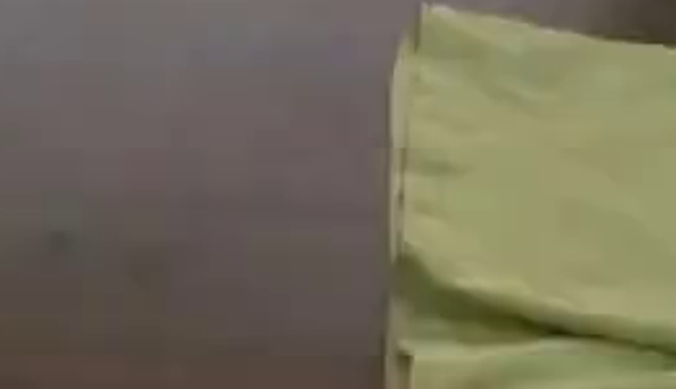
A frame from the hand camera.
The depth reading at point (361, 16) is 50.9cm.
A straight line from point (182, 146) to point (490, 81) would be 15.8cm long.
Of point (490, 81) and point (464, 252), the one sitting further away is point (490, 81).
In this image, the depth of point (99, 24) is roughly 49.1cm.
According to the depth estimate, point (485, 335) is 28.6cm from the camera.
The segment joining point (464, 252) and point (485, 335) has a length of 4.0cm.
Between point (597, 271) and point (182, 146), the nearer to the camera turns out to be point (597, 271).
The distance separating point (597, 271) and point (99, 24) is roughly 31.6cm.
